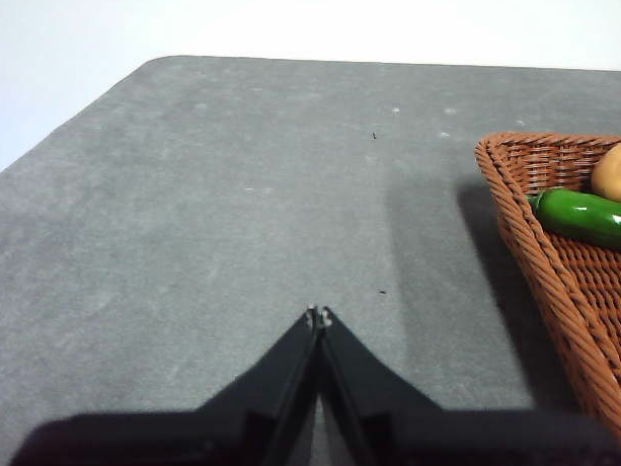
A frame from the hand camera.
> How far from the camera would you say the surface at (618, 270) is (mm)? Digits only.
300
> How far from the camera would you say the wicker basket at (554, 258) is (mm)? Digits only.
228
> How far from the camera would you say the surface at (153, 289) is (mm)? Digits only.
303
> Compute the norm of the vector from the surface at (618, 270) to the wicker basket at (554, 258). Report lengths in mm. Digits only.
108
